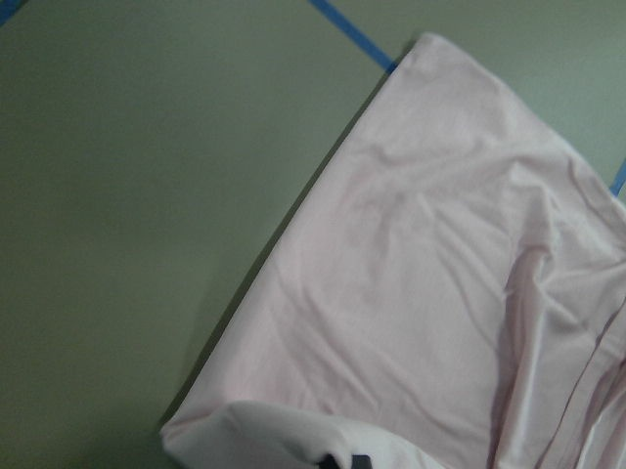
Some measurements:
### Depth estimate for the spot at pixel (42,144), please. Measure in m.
0.264

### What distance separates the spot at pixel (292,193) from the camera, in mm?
298

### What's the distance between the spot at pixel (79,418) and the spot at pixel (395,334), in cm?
19.5

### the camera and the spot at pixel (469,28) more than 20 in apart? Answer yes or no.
No.

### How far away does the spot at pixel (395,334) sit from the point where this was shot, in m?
0.302

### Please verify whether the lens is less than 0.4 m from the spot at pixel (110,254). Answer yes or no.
Yes.

